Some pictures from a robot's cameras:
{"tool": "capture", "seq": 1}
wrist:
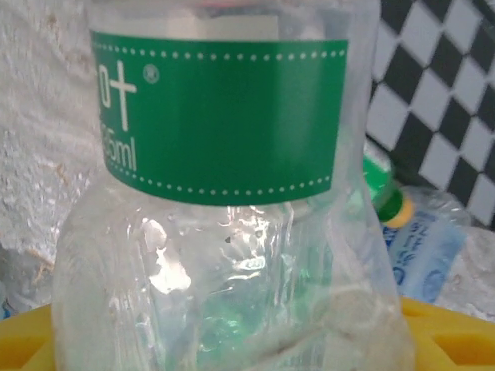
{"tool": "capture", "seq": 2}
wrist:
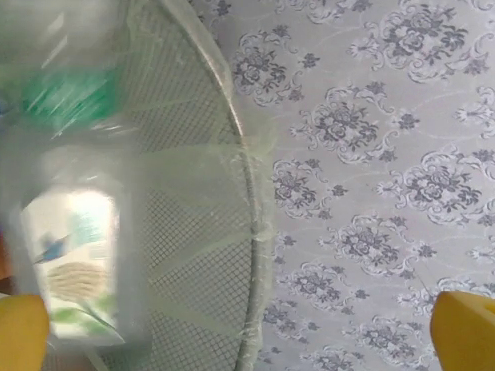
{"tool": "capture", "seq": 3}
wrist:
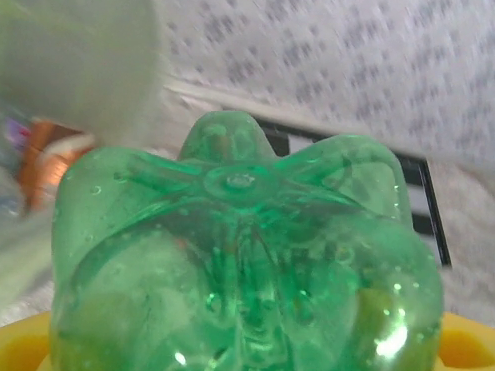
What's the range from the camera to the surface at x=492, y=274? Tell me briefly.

Around 26.4 inches.

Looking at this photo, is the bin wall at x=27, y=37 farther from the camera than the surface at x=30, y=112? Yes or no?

No.

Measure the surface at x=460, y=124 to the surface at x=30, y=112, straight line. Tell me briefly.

26.7 inches

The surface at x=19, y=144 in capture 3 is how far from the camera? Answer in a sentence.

I'd estimate 13.7 inches.

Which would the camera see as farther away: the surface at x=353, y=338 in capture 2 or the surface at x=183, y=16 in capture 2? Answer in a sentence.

I'd go with the surface at x=353, y=338 in capture 2.

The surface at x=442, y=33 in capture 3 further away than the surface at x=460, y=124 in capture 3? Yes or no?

No.

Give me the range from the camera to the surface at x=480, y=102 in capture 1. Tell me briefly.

Estimated at 14.7 inches.

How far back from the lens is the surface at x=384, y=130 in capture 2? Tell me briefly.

Maybe 12.0 inches.

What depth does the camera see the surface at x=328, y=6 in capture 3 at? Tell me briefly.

Somewhere near 18.6 inches.

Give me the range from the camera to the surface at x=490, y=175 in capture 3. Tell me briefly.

Looks like 31.0 inches.

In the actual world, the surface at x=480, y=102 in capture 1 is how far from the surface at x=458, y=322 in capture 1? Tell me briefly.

Somewhere around 14.3 inches.

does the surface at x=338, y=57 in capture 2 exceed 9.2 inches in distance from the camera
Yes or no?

Yes.

